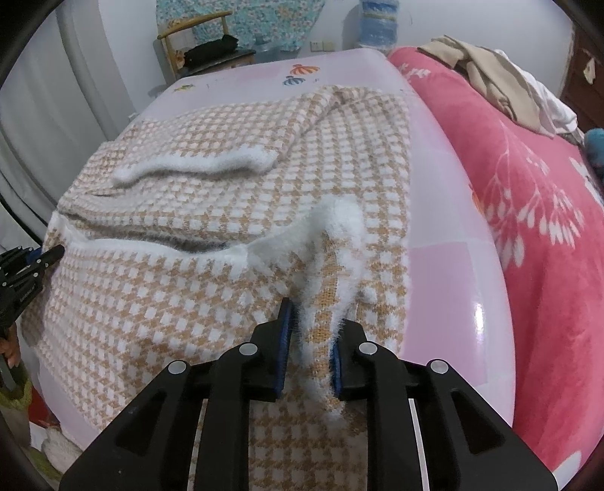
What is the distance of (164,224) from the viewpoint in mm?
145

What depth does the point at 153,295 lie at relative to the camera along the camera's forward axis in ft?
0.39

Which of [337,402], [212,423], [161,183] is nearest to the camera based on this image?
[212,423]

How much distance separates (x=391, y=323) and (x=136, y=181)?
25.3cm

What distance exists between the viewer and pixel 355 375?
7.1 cm

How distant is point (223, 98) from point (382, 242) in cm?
31.5

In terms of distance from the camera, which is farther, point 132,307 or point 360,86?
point 360,86

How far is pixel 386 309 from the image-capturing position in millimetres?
111

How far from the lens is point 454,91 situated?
23.3 cm

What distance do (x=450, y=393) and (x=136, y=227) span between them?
8.54 inches

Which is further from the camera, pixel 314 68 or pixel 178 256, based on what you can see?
pixel 314 68

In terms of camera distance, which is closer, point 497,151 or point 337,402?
point 337,402

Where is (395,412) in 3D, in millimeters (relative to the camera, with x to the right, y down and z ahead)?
(25, 47, 51)

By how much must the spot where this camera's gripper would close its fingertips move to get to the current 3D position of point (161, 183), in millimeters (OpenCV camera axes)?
(-135, -96, 43)

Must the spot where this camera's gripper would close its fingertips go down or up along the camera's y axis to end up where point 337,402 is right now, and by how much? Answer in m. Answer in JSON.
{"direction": "down", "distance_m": 0.021}

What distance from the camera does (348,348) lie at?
83mm

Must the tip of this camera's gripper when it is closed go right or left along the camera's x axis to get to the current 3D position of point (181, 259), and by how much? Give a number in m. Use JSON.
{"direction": "left", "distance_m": 0.080}

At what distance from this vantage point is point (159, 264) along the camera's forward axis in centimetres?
12.5

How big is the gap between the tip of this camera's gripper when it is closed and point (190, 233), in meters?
0.10

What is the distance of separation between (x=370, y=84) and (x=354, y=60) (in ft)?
0.46

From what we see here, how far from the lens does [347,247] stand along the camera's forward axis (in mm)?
102

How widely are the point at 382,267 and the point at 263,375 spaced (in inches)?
3.13

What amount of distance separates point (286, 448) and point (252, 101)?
34.2 centimetres

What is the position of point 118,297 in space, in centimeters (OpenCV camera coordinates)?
(-13.0, 3.3, 11.4)

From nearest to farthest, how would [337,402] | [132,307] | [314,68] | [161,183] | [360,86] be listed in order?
[337,402] → [132,307] → [161,183] → [360,86] → [314,68]

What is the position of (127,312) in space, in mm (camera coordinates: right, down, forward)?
(-117, 41, 110)

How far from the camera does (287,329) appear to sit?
9.4 centimetres
